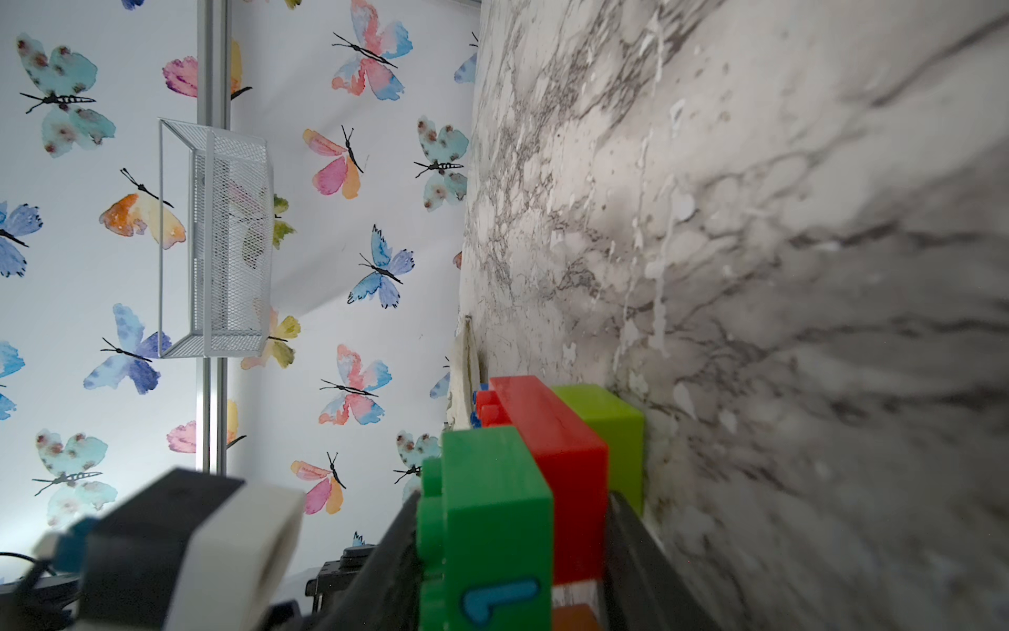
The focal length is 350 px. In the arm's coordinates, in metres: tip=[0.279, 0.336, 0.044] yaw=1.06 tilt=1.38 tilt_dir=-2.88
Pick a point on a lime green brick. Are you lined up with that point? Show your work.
Lime green brick: at (615, 419)
Spot straight below the gripper: (639, 509)
Offset right in the picture ≈ 0.011 m (measured in the arm's xy plane; from this camera angle, the point appears left of the landing spot)
Offset up in the picture ≈ 0.023 m
Picture right, in the arm's axes = (cos(yaw), sin(yaw)) = (cos(1.06), sin(1.06)) = (0.489, 0.872)
Picture up, in the arm's axes = (-sin(yaw), cos(yaw)) = (-0.872, 0.489)
Move = offset right × picture right + offset up × picture up = 0.011 × (0.489, 0.872) + 0.023 × (-0.872, 0.489) = (-0.015, 0.021) m
New position = tip + move = (0.279, 0.336) + (-0.015, 0.021) = (0.264, 0.357) m
Distance to move = √((-0.015)² + 0.021²) = 0.026 m
Lined up (within 0.02 m)? 0.026 ≥ 0.02, so no
